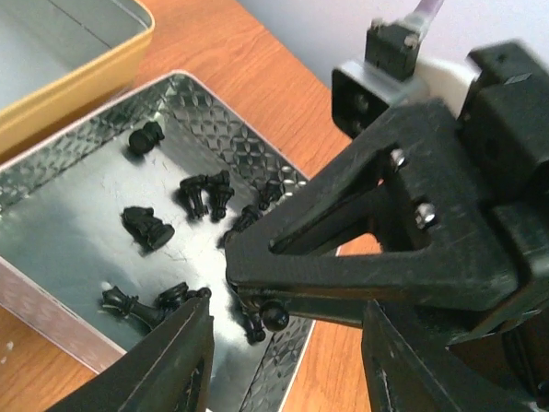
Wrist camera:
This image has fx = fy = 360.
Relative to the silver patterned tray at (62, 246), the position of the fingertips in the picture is lower.
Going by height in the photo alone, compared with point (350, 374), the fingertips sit higher.
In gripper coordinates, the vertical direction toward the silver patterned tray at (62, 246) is down.
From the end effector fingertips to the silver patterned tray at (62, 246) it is 16.0 cm.
